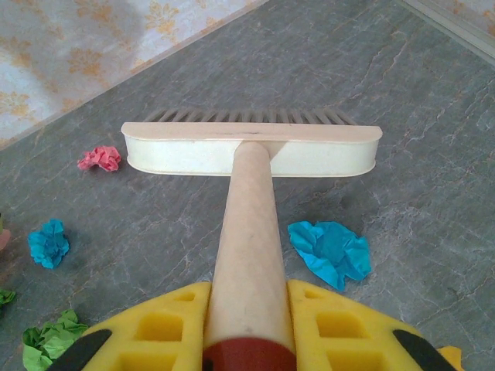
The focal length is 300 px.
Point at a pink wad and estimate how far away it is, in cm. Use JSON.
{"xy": [104, 156], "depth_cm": 37.4}
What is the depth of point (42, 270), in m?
0.35
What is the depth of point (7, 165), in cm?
48.0
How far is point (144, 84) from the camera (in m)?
0.47
